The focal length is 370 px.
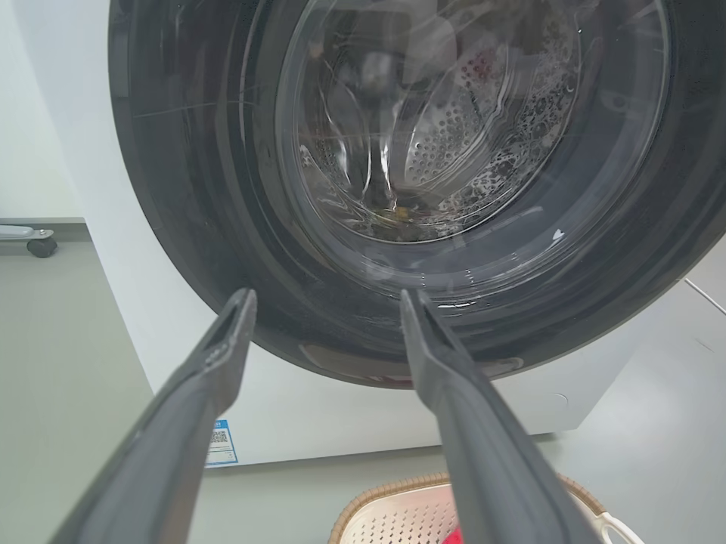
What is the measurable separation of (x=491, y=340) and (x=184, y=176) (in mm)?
297

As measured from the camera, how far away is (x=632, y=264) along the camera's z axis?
13.54 inches

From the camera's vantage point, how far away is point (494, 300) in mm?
358

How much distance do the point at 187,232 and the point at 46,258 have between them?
0.852 meters

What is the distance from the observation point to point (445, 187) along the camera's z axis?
351mm

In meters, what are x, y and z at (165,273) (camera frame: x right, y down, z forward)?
(-0.157, 0.001, 0.283)

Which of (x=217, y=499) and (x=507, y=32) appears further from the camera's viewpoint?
(x=217, y=499)

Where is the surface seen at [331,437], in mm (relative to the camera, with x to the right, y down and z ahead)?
(-40, 211, 474)

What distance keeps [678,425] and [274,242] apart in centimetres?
73.8

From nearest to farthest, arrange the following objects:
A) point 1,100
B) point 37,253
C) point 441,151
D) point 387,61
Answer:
point 387,61, point 441,151, point 1,100, point 37,253

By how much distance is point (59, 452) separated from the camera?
0.479 m

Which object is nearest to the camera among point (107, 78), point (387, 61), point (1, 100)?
point (107, 78)

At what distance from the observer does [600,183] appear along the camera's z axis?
331mm

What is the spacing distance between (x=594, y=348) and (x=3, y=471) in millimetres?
780

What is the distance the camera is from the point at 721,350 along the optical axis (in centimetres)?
80.3

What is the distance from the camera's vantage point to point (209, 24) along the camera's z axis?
18.6 cm

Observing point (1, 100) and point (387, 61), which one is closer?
point (387, 61)

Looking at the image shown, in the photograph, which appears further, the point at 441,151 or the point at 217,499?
the point at 217,499

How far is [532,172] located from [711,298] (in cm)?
92.4

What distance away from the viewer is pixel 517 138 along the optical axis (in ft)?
1.100

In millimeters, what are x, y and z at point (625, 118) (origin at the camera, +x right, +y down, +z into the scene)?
(204, -120, 302)

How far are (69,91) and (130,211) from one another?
0.084m

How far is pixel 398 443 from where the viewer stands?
517 millimetres
